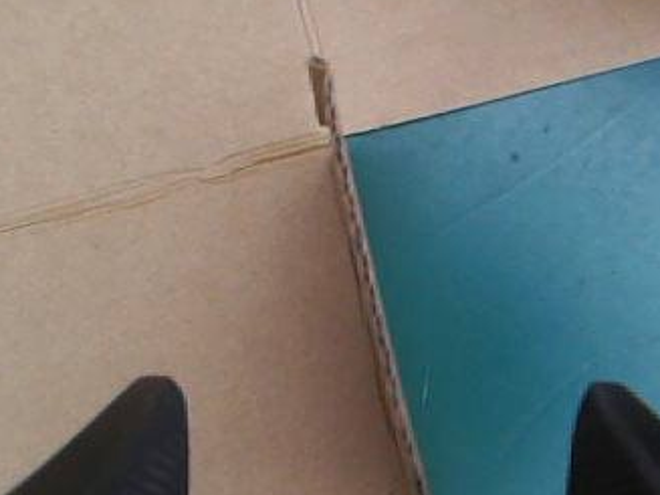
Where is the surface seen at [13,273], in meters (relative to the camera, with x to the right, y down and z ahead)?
(-0.075, 0.006, 0.240)

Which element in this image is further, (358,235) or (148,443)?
(358,235)

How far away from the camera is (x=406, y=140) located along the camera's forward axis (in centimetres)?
22.8

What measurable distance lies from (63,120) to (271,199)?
0.054 metres

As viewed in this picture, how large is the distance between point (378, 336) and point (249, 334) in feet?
0.098

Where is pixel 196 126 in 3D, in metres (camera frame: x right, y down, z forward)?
(-0.031, -0.029, 0.234)

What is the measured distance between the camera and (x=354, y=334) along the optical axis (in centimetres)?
22.8

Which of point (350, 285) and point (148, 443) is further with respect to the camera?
point (350, 285)

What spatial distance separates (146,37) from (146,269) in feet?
0.180

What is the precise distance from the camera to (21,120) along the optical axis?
24.0cm

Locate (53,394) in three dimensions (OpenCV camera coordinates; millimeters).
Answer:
(-64, 34, 238)

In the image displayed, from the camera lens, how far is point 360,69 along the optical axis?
0.750ft

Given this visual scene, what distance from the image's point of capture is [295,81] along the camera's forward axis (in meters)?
0.231

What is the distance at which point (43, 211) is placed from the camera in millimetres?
239

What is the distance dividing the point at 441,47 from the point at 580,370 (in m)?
0.079

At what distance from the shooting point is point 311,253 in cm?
23.0

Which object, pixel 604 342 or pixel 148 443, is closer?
pixel 148 443

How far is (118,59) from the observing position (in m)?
0.237

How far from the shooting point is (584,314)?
0.222 meters

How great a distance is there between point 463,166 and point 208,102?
2.42 inches

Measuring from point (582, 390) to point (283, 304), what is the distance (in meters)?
0.070
